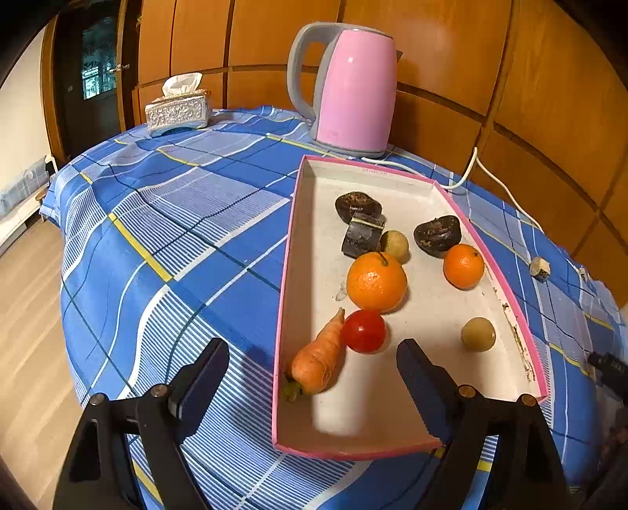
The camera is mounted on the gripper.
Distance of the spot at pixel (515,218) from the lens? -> 35.6 cm.
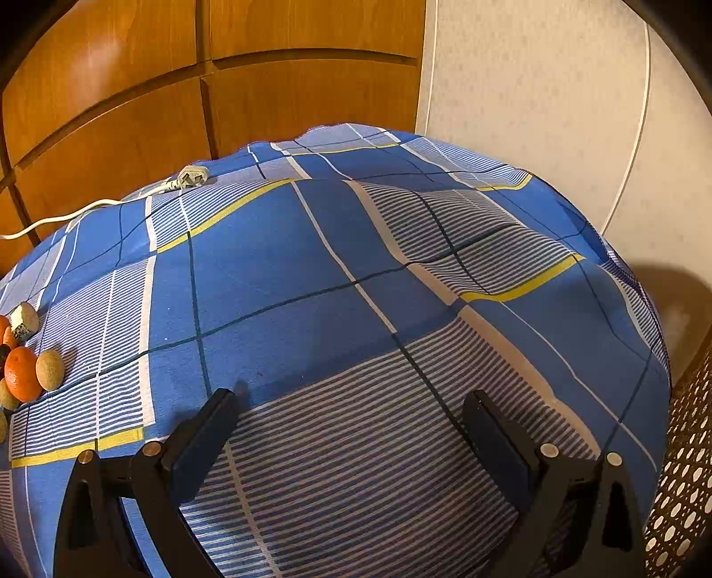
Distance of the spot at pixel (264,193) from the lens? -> 19.3 cm.
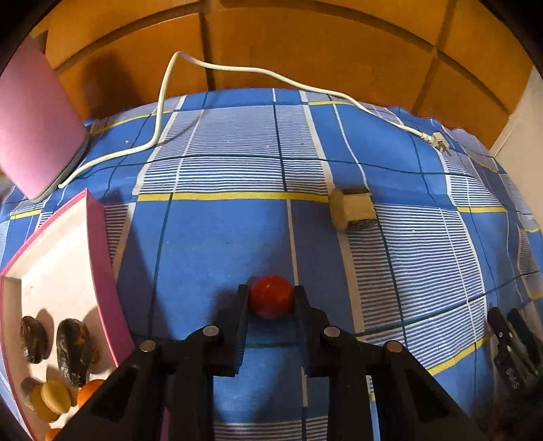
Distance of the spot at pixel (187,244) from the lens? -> 14.0 cm.
